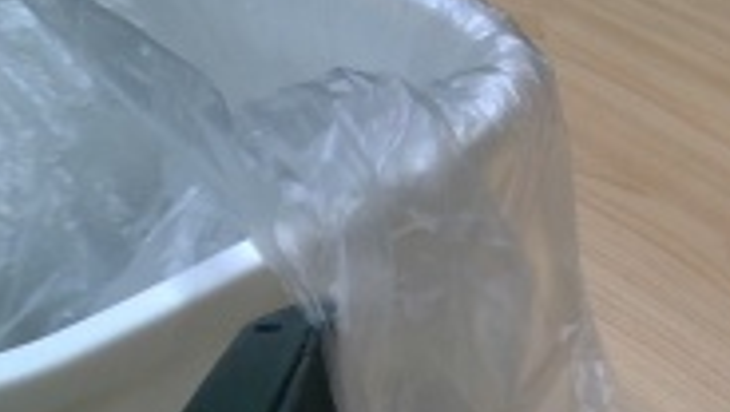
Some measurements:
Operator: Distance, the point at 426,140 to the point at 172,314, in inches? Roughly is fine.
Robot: Close to 2in.
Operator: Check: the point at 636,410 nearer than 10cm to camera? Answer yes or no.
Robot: no
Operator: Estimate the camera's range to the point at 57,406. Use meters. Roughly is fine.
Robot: Estimated at 0.11m.
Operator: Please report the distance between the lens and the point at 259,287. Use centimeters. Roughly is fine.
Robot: Somewhere near 11cm.
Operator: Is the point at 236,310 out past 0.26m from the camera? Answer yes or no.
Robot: no
